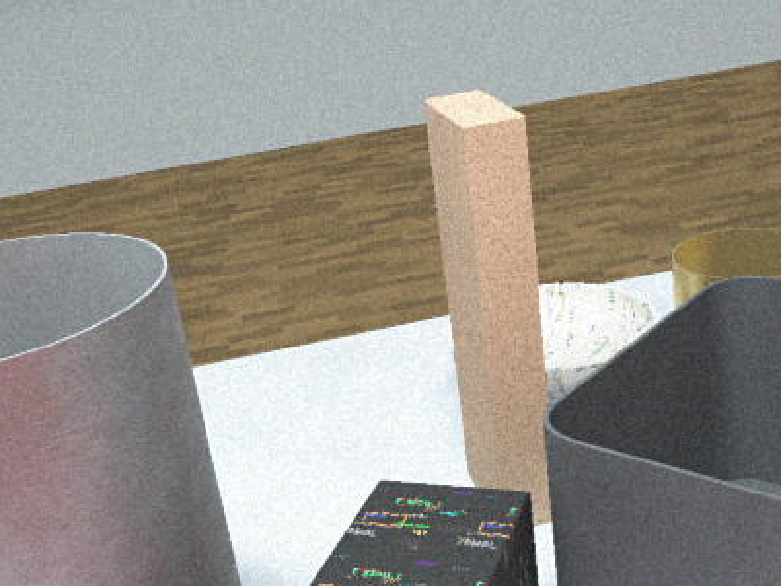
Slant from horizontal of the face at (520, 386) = 90 degrees
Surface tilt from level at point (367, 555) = 0 degrees
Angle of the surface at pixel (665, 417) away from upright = 0 degrees
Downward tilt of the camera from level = 22 degrees
